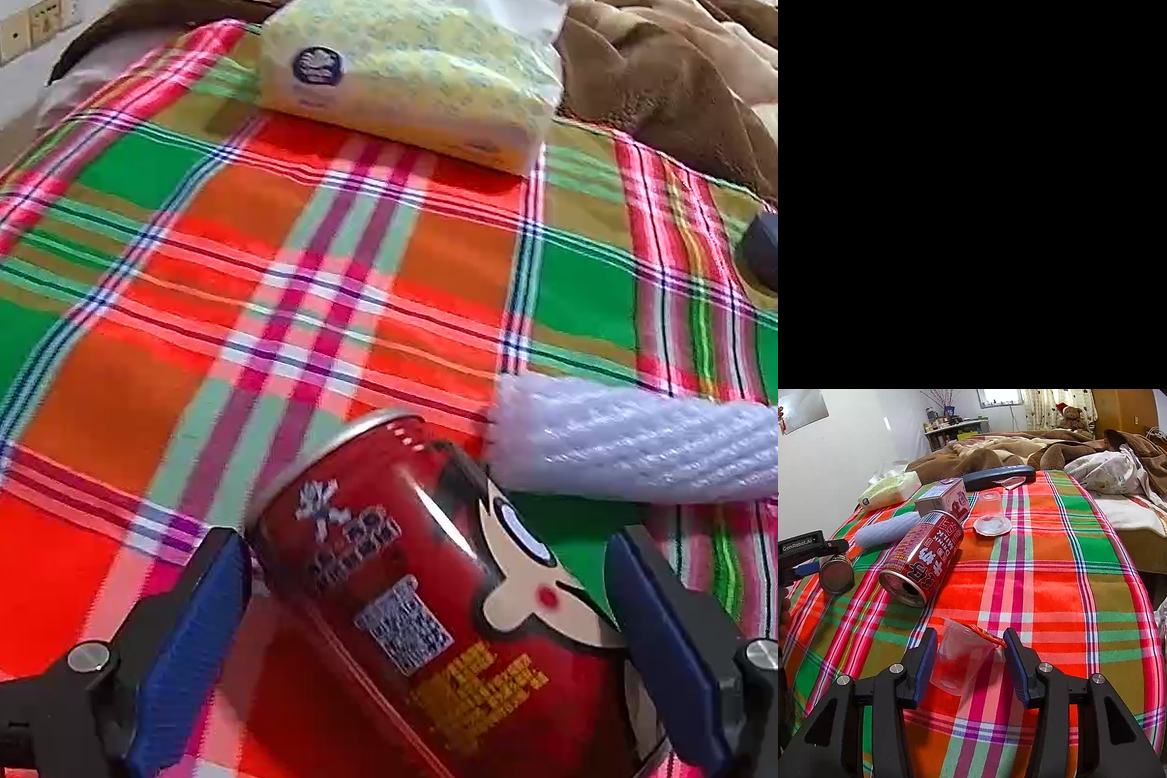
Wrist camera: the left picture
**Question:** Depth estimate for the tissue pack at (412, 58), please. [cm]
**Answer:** 23.1

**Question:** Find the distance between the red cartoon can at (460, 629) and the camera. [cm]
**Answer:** 9.2

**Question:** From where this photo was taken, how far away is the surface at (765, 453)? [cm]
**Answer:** 15.5

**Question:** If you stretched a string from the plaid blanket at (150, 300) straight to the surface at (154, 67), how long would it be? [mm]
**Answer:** 177

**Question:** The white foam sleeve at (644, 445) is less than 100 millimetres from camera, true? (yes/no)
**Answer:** No

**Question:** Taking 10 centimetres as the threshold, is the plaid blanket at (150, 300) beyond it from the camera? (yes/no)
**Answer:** Yes

